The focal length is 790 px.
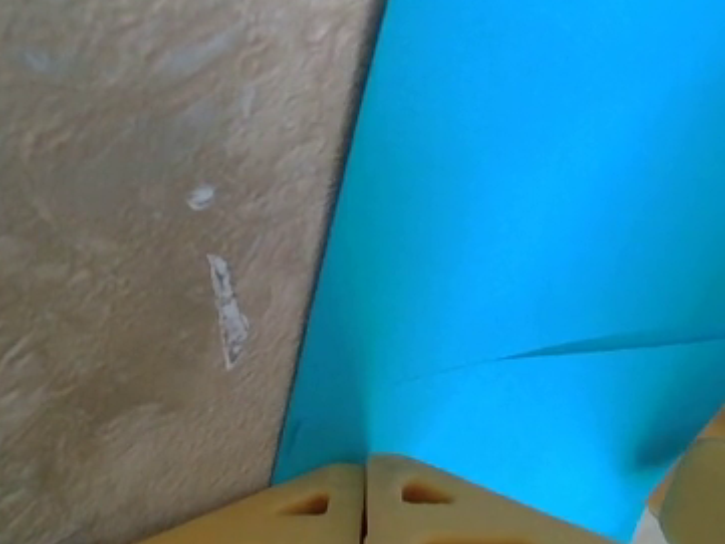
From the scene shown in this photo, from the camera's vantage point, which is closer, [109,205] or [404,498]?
[109,205]

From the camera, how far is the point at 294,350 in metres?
0.08

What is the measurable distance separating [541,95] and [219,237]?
4.2 centimetres

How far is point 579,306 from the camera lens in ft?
0.36

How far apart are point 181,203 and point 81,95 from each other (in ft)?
0.04

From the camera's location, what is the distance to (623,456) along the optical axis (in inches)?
5.28

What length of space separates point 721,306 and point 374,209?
3.30 inches

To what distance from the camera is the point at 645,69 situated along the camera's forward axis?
9.8 cm

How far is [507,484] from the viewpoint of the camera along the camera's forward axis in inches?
4.58

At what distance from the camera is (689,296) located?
12.8cm

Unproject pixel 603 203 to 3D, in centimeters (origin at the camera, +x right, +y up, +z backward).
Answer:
(3.2, 0.9, -10.4)

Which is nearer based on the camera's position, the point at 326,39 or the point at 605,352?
the point at 326,39

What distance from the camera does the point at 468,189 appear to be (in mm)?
87

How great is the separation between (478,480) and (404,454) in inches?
0.66

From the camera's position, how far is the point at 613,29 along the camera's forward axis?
0.09 m

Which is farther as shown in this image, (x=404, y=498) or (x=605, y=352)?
(x=605, y=352)

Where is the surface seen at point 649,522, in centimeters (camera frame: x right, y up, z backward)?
(5.8, -5.1, -16.3)
